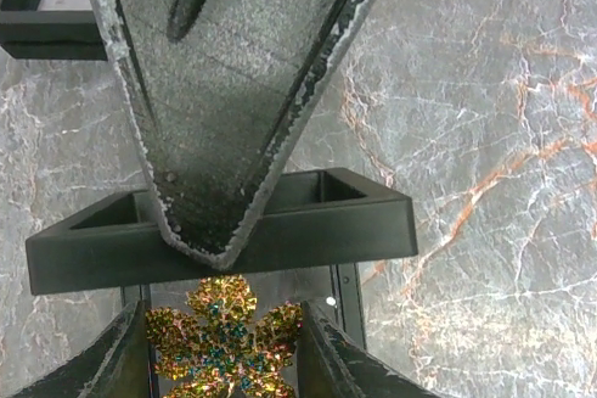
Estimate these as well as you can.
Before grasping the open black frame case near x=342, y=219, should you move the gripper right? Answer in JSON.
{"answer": true}

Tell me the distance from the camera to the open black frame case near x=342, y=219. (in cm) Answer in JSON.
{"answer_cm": 8.9}

